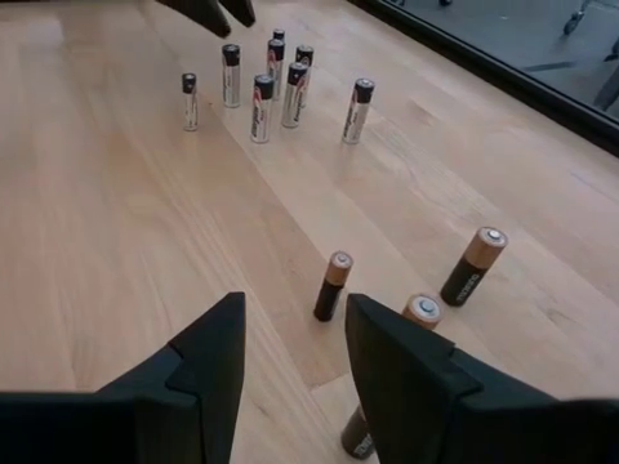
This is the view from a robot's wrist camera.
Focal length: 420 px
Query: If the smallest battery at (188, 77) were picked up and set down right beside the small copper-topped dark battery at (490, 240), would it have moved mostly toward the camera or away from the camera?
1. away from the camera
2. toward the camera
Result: 2. toward the camera
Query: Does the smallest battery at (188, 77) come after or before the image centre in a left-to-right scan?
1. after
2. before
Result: 2. before
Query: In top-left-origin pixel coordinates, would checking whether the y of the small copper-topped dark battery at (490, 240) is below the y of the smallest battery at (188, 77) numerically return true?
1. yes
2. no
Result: 2. no
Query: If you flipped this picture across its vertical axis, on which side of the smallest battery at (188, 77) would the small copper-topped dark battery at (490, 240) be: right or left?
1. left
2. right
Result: 1. left
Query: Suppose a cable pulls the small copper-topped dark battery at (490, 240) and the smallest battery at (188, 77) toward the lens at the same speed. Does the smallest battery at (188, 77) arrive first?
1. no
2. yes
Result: 1. no
